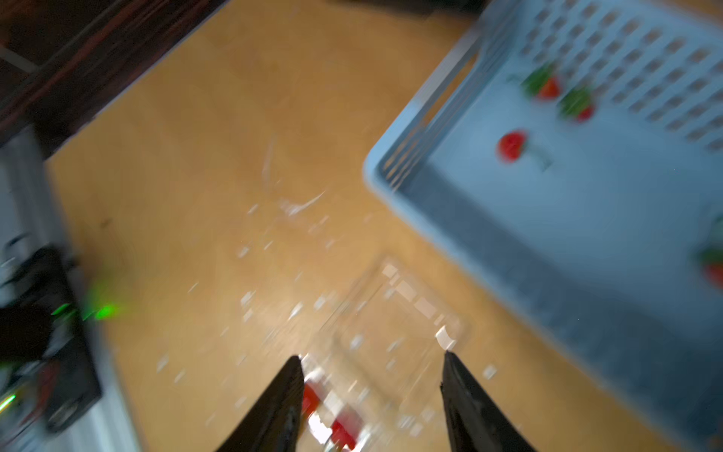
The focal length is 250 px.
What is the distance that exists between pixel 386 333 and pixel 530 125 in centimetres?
23.3

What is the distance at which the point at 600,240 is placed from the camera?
22.1cm

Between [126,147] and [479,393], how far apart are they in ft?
1.67

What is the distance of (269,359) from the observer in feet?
0.85

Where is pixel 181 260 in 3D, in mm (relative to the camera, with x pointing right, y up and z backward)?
(-222, -41, -309)

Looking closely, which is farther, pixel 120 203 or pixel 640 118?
pixel 120 203

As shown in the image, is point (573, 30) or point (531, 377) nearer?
point (531, 377)

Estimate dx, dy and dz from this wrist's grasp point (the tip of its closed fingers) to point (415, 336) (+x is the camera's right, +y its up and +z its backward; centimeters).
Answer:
(4.7, -4.4, -13.4)

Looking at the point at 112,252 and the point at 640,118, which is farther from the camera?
the point at 112,252

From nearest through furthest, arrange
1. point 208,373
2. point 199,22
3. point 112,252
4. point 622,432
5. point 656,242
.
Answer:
point 622,432
point 656,242
point 208,373
point 112,252
point 199,22

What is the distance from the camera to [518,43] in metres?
0.26

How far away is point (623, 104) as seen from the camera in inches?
9.12

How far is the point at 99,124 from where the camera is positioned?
395mm

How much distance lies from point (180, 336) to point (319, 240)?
0.19 m

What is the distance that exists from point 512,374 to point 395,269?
0.12 meters

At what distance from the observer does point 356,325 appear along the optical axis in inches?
9.60

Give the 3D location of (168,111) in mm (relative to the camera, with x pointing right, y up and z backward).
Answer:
(-280, 153, -365)

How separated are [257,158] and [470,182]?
24.7cm

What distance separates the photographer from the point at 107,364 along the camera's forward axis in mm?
301

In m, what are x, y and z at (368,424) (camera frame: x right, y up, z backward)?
(0.005, -0.165, -0.225)

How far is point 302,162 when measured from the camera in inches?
11.61

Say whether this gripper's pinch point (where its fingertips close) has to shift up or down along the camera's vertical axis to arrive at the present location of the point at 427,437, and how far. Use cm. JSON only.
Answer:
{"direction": "down", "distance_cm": 11.6}

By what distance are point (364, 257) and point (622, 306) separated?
221 millimetres

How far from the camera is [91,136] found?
392mm

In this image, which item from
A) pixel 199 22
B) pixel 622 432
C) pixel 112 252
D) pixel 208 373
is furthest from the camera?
pixel 199 22

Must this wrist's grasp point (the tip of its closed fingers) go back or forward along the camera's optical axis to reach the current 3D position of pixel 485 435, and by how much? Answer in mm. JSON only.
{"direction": "back", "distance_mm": 42}

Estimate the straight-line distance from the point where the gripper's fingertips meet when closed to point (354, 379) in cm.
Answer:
16.2
